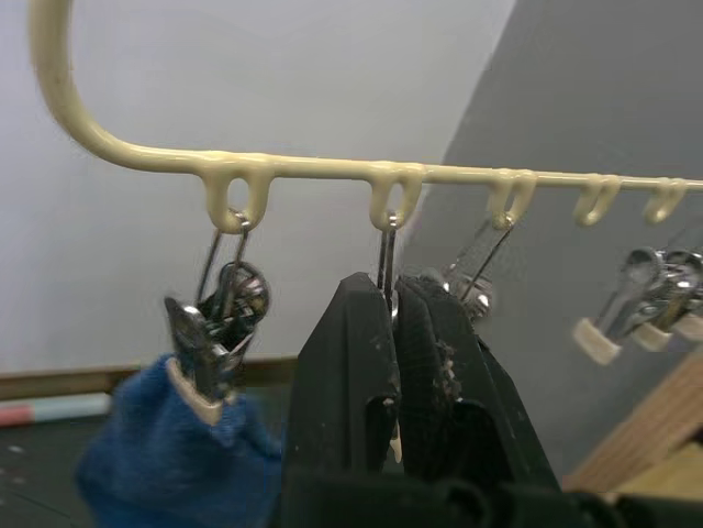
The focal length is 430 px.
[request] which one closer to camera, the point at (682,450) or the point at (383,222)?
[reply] The point at (383,222).
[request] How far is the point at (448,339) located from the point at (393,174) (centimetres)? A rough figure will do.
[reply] 5cm.
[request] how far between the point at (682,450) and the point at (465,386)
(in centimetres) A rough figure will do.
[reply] 52cm.
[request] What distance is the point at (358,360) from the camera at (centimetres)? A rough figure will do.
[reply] 7cm.
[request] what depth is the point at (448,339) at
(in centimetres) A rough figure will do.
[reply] 7cm.
